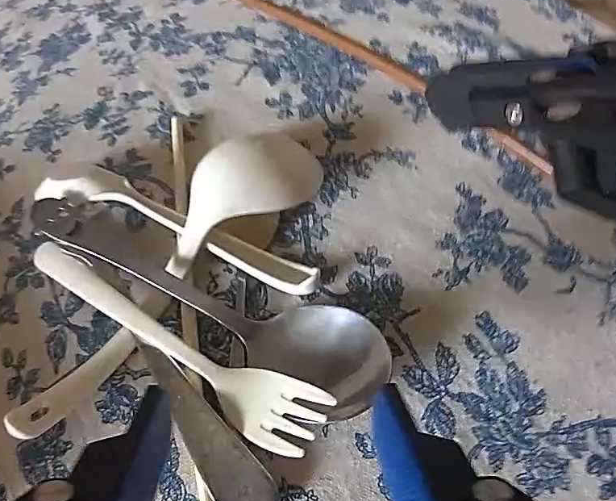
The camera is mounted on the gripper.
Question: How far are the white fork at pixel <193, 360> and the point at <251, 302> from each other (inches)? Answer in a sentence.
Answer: The direct distance between the white fork at pixel <193, 360> and the point at <251, 302> works out to 1.4in.

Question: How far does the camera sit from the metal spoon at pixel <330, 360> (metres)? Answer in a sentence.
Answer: In this image, the depth of the metal spoon at pixel <330, 360> is roughly 0.163m.

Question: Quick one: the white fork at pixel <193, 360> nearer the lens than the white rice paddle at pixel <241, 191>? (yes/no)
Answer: yes

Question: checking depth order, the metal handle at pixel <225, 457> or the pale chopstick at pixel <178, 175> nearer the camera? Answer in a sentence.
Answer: Between the metal handle at pixel <225, 457> and the pale chopstick at pixel <178, 175>, the one more in the foreground is the metal handle.

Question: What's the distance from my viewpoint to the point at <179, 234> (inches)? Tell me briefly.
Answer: The camera is separated from the point at <179, 234> by 7.7in.

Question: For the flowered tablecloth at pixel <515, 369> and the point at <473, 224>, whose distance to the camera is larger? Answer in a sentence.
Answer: Comparing how far the flowered tablecloth at pixel <515, 369> and the point at <473, 224> are from the camera, the farther is the point at <473, 224>.

